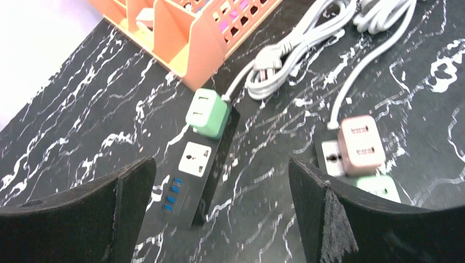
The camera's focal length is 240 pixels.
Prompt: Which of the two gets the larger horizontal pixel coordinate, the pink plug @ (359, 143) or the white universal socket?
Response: The pink plug.

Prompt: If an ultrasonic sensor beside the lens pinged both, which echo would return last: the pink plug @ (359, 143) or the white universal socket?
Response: The white universal socket.

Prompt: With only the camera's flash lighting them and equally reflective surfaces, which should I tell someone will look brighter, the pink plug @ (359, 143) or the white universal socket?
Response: The pink plug.

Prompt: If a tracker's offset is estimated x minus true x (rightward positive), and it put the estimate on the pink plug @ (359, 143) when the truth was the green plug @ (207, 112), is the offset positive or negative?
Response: Positive.

